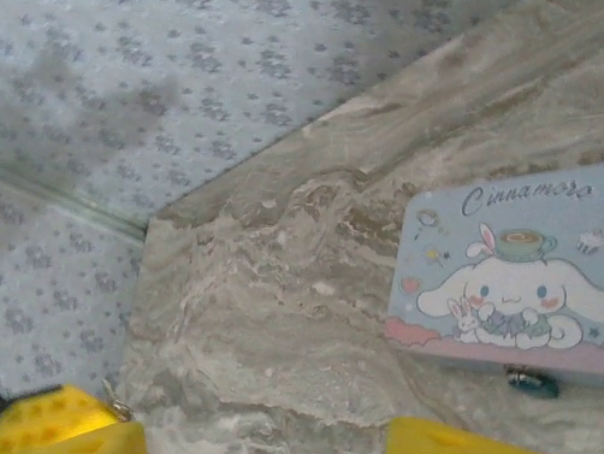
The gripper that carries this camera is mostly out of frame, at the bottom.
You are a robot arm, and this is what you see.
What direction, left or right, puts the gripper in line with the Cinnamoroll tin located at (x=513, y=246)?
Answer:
Right for the Cinnamoroll tin located at (x=513, y=246).
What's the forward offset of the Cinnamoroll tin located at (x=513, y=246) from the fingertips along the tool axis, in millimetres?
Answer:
Approx. 214 millimetres.
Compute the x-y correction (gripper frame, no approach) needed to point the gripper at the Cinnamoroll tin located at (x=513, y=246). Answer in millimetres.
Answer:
Move the gripper 166 millimetres to the right and 49 millimetres down.
